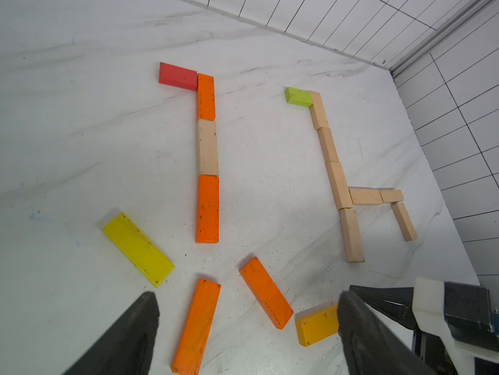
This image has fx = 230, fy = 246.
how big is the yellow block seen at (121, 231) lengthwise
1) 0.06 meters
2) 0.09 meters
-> 2)
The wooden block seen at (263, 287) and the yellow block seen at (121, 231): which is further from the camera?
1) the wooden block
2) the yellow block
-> 1)
